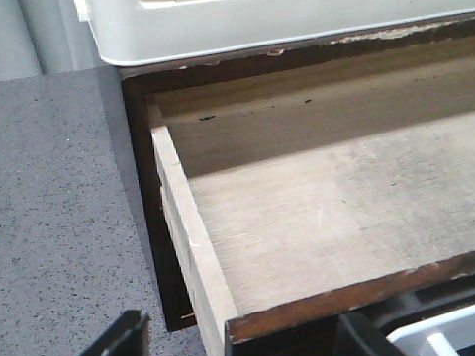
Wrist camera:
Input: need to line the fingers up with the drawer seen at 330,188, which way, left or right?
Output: That's right.
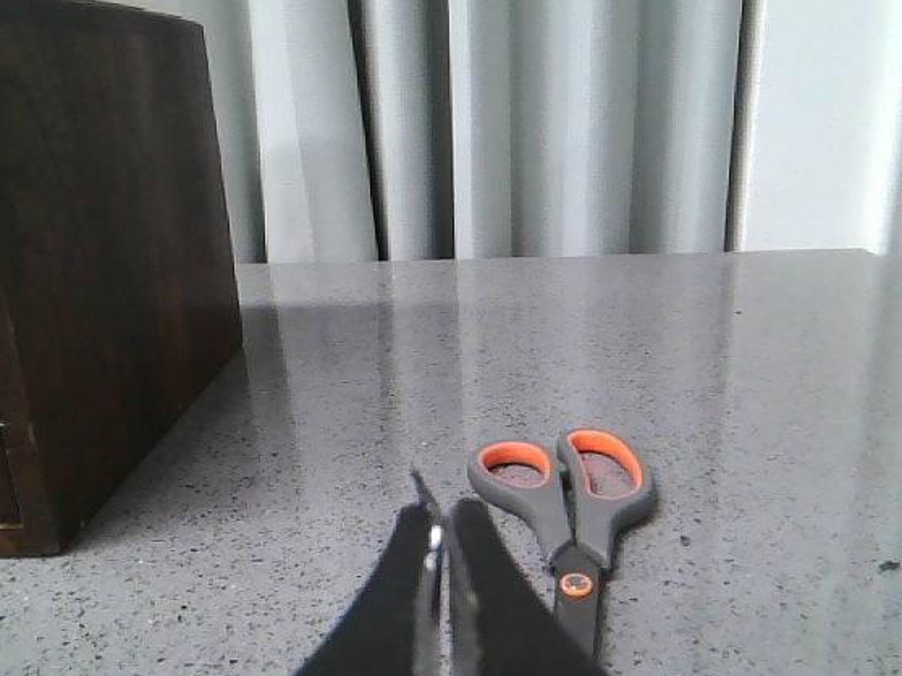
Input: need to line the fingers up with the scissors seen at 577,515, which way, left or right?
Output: That's right.
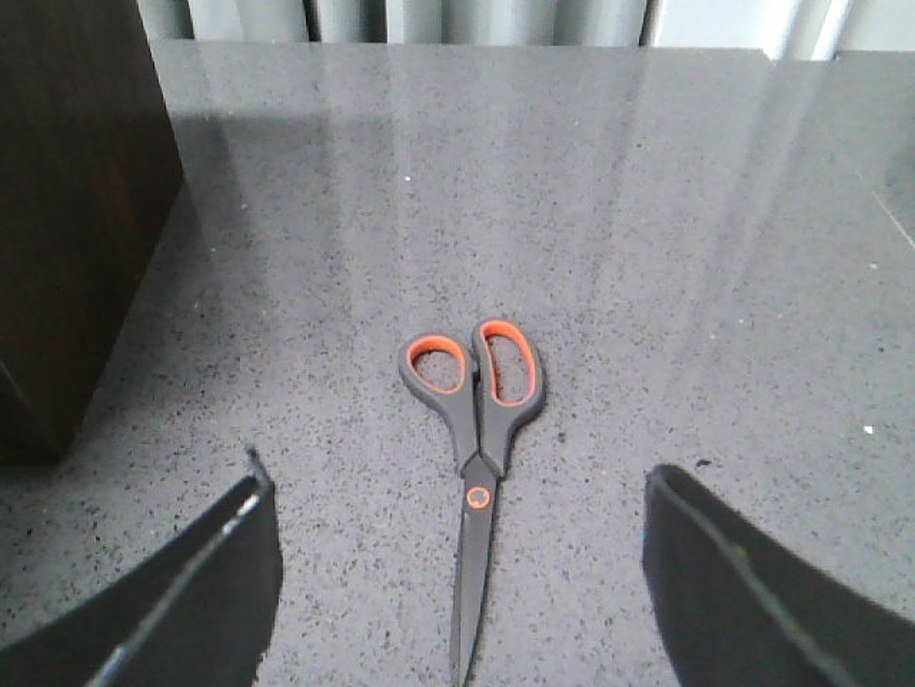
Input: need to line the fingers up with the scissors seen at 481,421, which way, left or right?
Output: That's right.
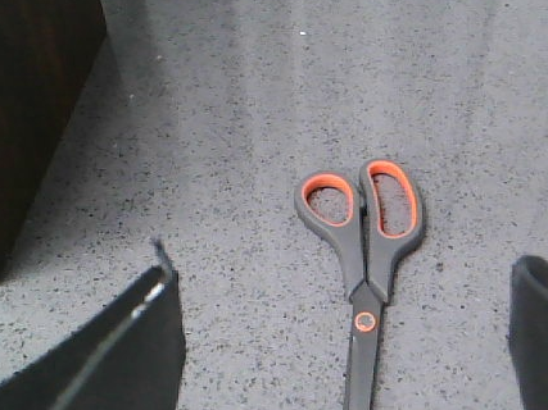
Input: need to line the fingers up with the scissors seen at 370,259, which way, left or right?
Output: That's right.
